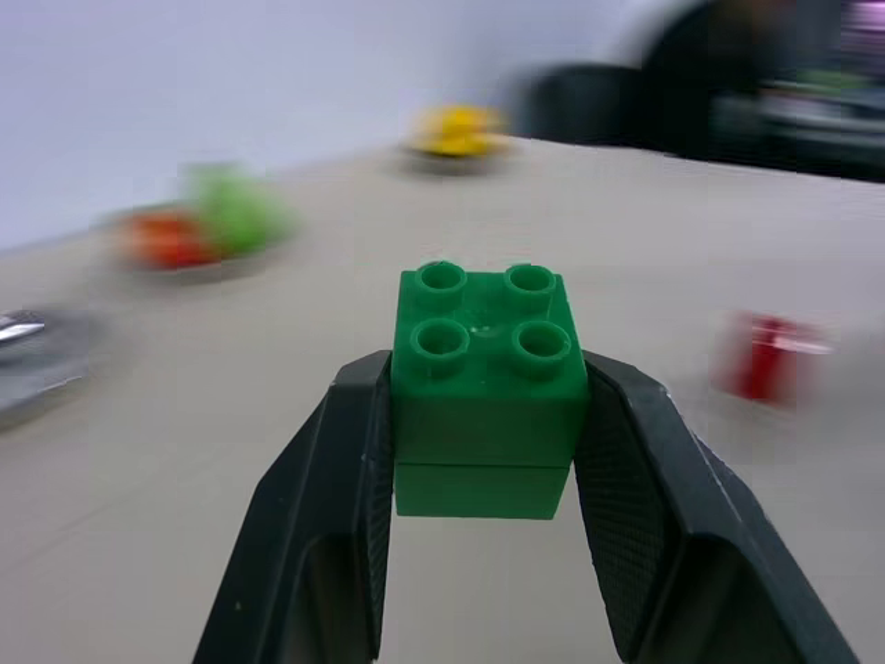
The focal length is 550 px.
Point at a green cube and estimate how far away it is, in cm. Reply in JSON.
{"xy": [487, 394], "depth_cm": 8.4}
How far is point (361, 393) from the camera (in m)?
0.076
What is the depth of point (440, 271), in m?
0.101
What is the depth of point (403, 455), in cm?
9.4
